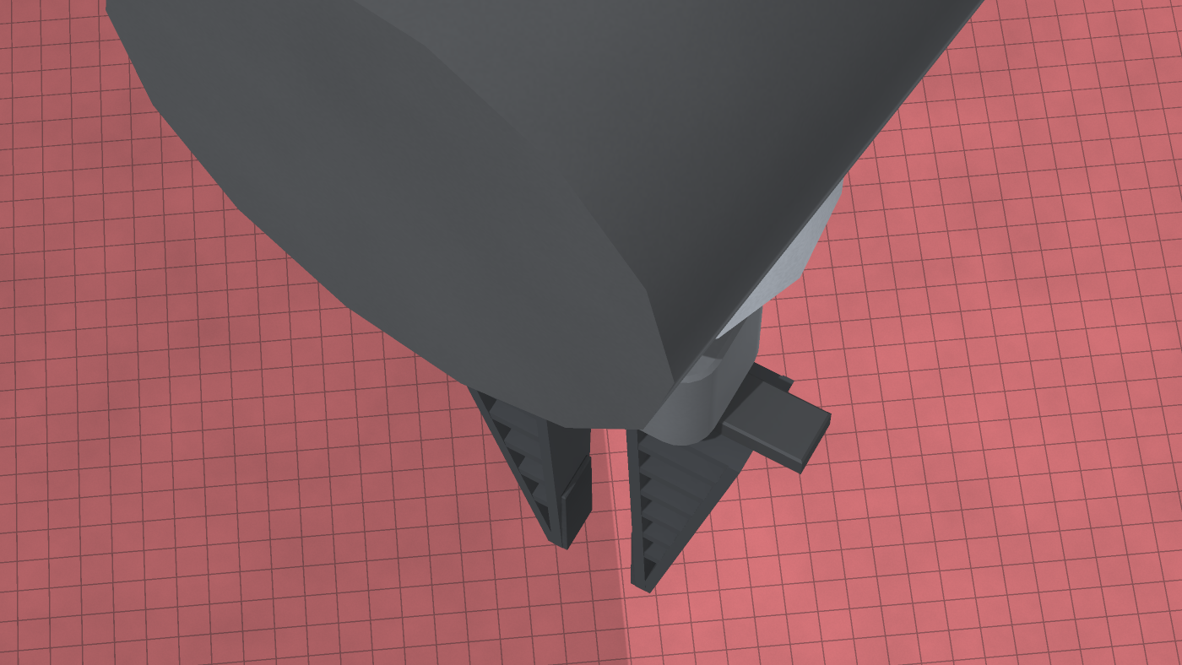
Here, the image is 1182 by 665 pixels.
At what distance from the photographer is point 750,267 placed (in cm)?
44.3

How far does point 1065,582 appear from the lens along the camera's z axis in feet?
5.922

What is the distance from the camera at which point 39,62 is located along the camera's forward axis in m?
1.962

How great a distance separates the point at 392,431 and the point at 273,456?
0.074 m

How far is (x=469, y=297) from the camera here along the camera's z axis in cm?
46.5

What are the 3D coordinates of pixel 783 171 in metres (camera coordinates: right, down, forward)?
(0.028, -0.023, 0.438)

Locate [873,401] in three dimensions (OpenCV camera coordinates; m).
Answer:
(0.175, 0.043, 1.857)

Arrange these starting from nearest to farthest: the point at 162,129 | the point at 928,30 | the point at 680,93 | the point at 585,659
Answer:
the point at 680,93 < the point at 928,30 < the point at 585,659 < the point at 162,129

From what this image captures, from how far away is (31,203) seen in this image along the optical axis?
1917 mm

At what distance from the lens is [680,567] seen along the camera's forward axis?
1.809 m

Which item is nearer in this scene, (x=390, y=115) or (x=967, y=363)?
(x=390, y=115)

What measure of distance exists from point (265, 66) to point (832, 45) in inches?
3.30

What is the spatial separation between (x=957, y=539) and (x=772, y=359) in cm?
16.3

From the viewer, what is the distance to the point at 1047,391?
1860mm

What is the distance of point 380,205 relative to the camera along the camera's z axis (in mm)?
458

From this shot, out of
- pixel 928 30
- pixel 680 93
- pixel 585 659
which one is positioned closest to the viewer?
pixel 680 93

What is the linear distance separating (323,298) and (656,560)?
1.232m

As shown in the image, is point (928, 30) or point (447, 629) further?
point (447, 629)

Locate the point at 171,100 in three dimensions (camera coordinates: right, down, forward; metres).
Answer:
(-0.067, -0.037, 0.480)

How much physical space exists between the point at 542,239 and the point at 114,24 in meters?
0.087

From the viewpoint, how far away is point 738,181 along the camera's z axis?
0.428 meters

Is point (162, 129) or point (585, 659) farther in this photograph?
point (162, 129)

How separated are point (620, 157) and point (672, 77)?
0.046 feet
